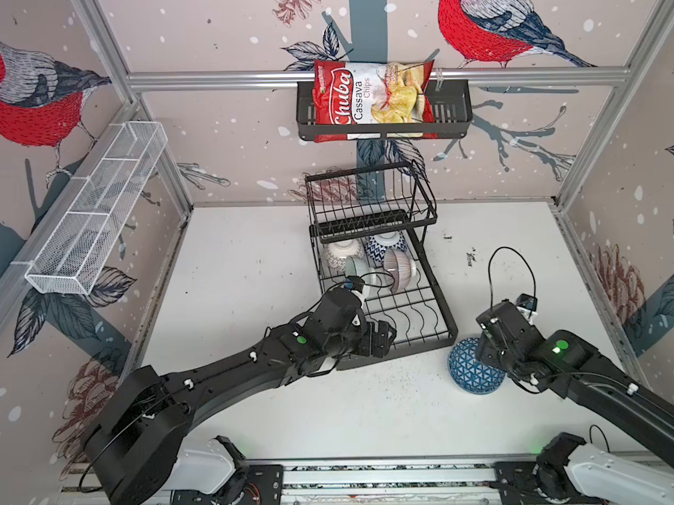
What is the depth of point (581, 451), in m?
0.648
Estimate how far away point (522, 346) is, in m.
0.606
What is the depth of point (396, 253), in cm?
96.1
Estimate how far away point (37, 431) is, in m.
0.628
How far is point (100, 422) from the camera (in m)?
0.445
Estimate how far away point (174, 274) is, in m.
1.078
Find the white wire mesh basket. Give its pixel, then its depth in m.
(69, 257), 0.713 m
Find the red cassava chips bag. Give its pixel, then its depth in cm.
(345, 93), 89.0 cm
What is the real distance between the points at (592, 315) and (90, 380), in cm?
117.3
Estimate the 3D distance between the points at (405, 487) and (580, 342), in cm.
44.4
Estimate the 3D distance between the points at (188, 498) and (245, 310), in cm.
39.9
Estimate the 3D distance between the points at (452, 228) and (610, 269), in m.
0.425
